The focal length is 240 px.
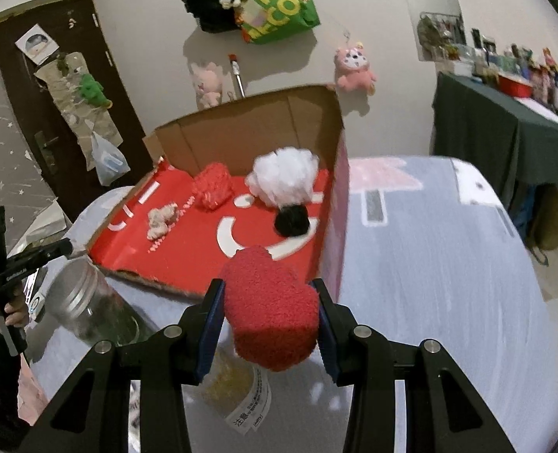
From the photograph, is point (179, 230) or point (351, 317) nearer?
point (351, 317)

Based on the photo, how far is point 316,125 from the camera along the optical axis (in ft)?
1.078

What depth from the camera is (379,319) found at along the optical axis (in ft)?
0.599

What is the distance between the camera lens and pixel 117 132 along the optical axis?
3.920ft

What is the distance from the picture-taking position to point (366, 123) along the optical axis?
110.2cm

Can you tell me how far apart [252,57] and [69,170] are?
45.16 inches

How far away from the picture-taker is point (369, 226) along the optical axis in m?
0.264

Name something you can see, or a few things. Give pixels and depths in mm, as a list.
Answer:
- red heart-shaped plush (271, 311): 90 mm

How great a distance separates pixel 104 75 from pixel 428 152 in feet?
6.625

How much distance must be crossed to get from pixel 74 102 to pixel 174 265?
53.34 inches

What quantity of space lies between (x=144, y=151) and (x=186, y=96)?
0.535m

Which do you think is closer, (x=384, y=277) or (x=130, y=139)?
(x=384, y=277)

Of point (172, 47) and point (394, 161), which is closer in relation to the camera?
point (394, 161)

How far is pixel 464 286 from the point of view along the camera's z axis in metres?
0.173

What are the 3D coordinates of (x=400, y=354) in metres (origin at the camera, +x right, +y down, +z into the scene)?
(0.042, 0.044, 0.067)

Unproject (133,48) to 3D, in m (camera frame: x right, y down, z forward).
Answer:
(-0.889, -1.117, 0.990)

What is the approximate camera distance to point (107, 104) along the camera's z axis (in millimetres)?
1046

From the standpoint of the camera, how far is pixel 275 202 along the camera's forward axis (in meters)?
0.311
